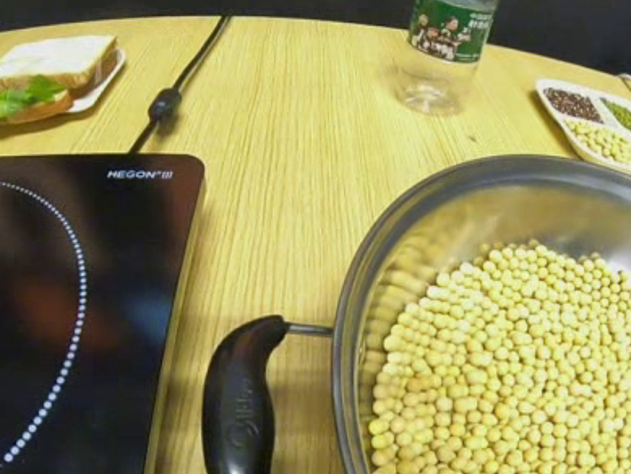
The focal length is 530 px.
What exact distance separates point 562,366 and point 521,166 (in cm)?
11.3

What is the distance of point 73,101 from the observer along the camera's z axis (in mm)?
355

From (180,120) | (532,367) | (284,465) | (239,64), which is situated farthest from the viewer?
(239,64)

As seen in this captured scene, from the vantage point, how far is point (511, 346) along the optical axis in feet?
0.766

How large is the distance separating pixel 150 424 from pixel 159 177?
135mm

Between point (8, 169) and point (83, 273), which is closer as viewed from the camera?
point (83, 273)

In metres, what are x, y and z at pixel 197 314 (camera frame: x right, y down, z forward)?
(-0.056, 0.041, 0.241)

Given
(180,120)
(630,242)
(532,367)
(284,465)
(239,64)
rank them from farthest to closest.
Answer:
(239,64) → (180,120) → (630,242) → (532,367) → (284,465)

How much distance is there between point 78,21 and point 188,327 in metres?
0.568

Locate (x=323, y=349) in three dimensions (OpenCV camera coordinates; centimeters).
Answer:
(0.4, 5.8, 23.4)

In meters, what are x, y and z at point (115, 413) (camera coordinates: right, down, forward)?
(-0.065, 0.064, 0.152)

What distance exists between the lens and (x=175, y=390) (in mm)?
210

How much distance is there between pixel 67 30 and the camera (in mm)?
512

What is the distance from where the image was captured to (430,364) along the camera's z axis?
221mm

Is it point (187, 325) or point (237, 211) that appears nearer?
point (187, 325)

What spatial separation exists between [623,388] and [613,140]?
0.267 meters

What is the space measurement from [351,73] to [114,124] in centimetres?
21.6

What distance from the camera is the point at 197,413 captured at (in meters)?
0.204

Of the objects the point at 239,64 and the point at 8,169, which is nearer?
the point at 8,169

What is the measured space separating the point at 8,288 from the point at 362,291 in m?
0.138

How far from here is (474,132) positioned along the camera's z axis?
400 millimetres

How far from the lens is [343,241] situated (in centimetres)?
28.9

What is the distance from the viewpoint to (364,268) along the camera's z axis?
0.183m
